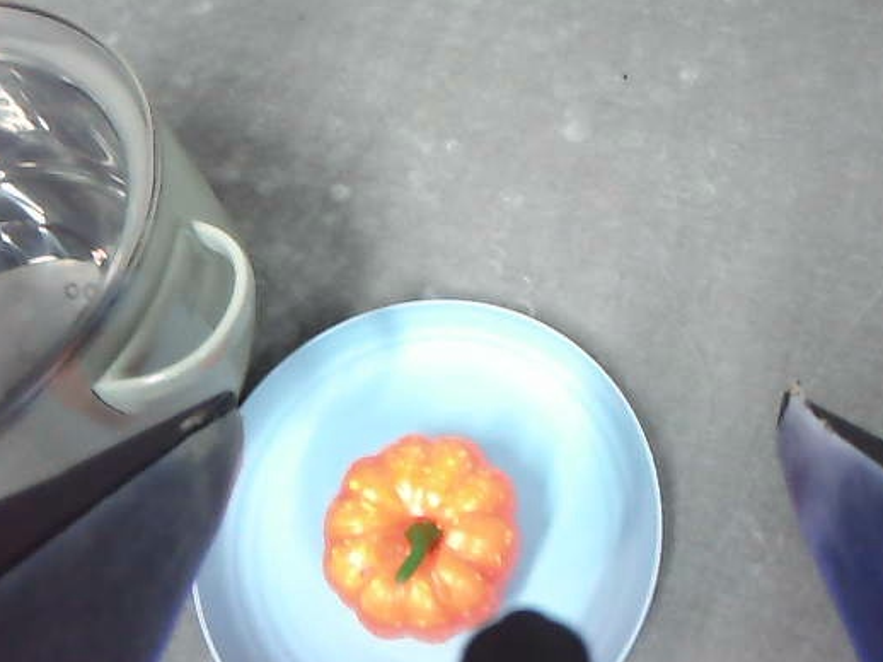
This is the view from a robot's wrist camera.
Compared with the jaws, is the plate near (466, 369) on the left or the right?
A) left
B) right
A
Align with the pumpkin near (421, 531): left or right?
A) left
B) right
A
In gripper-forward terms, how far away is the plate near (466, 369) from the tips?
A) 19 in
B) 9 in
B
